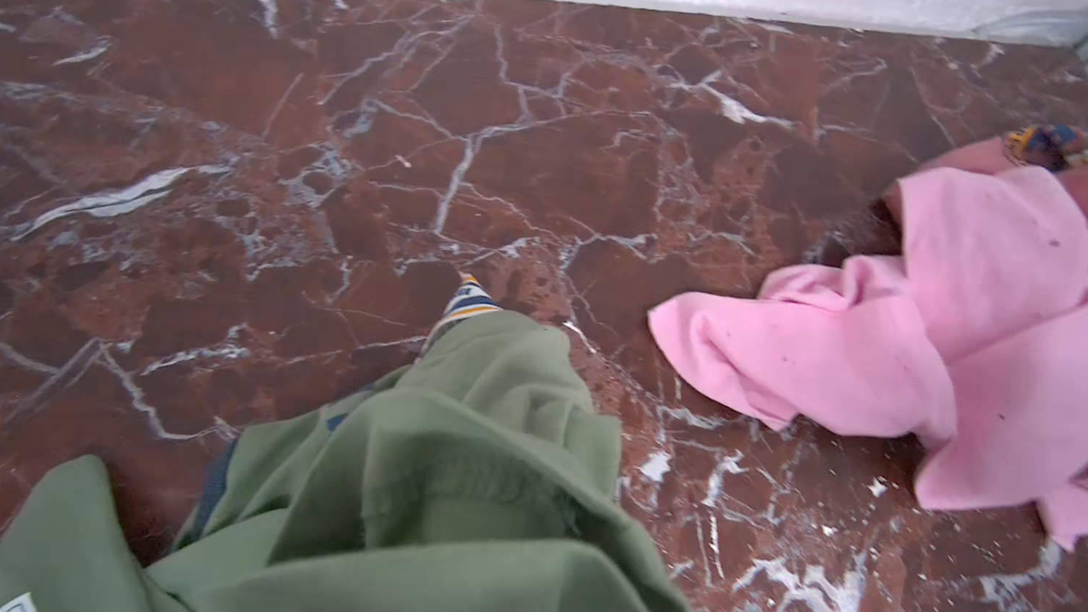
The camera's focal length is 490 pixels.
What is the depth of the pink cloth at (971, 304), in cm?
30.9
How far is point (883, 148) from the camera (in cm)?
42.9
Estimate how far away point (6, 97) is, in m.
0.31
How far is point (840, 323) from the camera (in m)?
0.33
